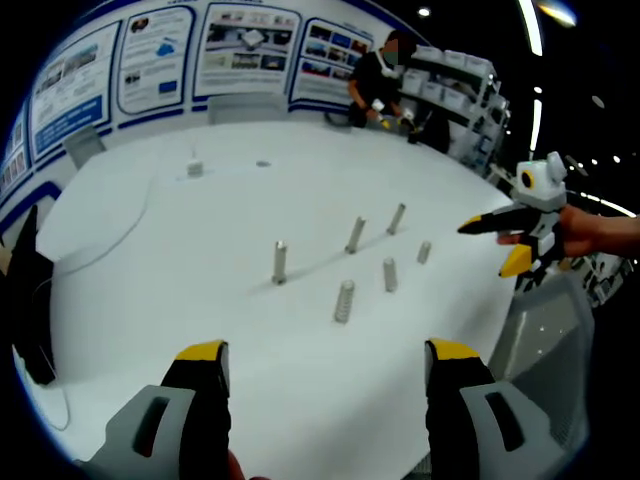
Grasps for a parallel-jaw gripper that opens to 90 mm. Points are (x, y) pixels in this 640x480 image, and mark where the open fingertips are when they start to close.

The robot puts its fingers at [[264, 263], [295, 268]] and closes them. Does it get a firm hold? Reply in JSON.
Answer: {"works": true}

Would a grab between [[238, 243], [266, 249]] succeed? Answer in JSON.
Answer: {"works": false, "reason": "misses"}

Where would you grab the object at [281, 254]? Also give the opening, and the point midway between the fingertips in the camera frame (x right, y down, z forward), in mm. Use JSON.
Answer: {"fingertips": [[268, 273], [287, 257]], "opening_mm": 31, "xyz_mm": [-48, 22, 225]}

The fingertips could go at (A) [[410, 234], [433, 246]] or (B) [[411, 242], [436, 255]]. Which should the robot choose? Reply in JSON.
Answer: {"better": "B", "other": "misses"}

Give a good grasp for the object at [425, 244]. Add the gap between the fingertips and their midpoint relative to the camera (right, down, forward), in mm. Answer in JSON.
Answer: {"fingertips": [[414, 247], [432, 258]], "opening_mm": 38, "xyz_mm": [172, 14, 337]}

